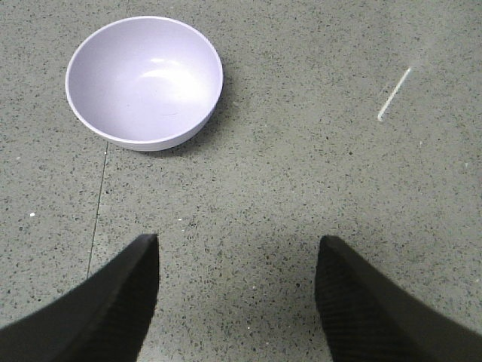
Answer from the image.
The side of the gripper that the bowl is on is the left.
The gripper's remaining advance to be level with the bowl is 28.1 centimeters.
